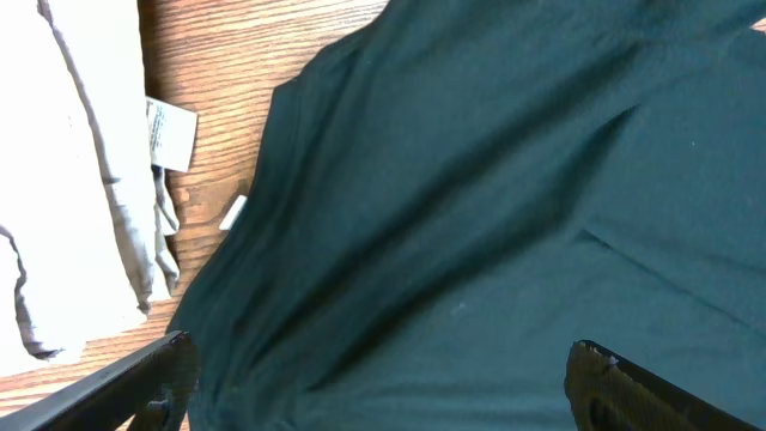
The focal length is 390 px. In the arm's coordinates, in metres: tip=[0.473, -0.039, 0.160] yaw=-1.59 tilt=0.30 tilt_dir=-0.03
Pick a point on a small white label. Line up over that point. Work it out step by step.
Small white label: pixel (171, 120)
Going straight down, the gripper lands at: (381, 228)
Error right in the picture ≈ -0.126 m
Error up in the picture ≈ 0.068 m
Picture right, in the arm's axes = (cos(yaw), sin(yaw)) = (cos(-1.59), sin(-1.59)) = (-0.019, -1.000)
Picture up, in the arm's axes = (-sin(yaw), cos(yaw)) = (1.000, -0.019)
Move = error right × picture right + error up × picture up = -0.126 × (-0.019, -1.000) + 0.068 × (1.000, -0.019) = (0.070, 0.125) m
Target = tip + move = (0.473, -0.039) + (0.070, 0.125) = (0.543, 0.086) m
Distance to move = √(0.070² + 0.125²) = 0.143 m
Lined up before moving (within 0.02 m)? 0.143 ≥ 0.02, so no
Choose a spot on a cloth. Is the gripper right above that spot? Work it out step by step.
Cloth: pixel (504, 210)
Going straight down, the gripper lands at: (381, 228)
Error right in the picture ≈ 0.081 m
Error up in the picture ≈ 0.014 m
Picture right, in the arm's axes = (cos(yaw), sin(yaw)) = (cos(-1.59), sin(-1.59)) = (-0.019, -1.000)
Picture up, in the arm's axes = (-sin(yaw), cos(yaw)) = (1.000, -0.019)
Move = error right × picture right + error up × picture up = 0.081 × (-0.019, -1.000) + 0.014 × (1.000, -0.019) = (0.012, -0.081) m
Target = tip + move = (0.473, -0.039) + (0.012, -0.081) = (0.485, -0.120) m
Distance to move = √(0.012² + (-0.081)²) = 0.082 m
Lined up (within 0.02 m)? 0.082 ≥ 0.02, so no
